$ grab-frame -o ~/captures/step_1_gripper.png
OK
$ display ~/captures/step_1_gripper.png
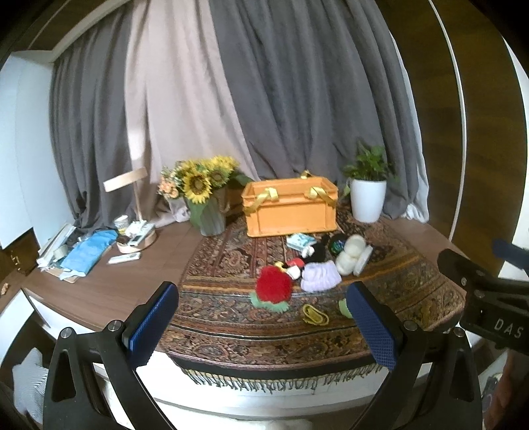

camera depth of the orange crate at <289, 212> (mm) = 617
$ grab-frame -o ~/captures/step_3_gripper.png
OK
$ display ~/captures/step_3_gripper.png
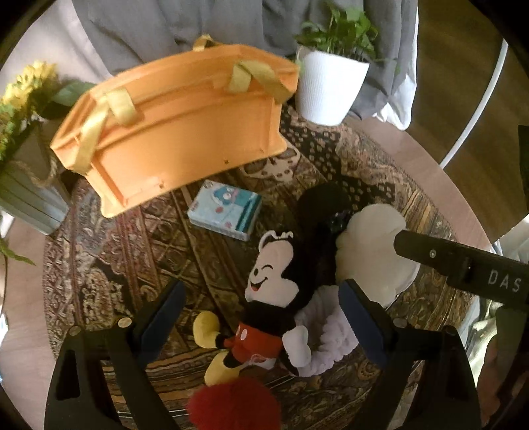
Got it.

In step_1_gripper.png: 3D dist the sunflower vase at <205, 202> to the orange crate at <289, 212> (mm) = 254
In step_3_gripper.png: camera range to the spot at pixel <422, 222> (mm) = 259
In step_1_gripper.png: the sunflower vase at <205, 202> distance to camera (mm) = 575
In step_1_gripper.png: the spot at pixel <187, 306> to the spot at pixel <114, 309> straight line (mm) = 222
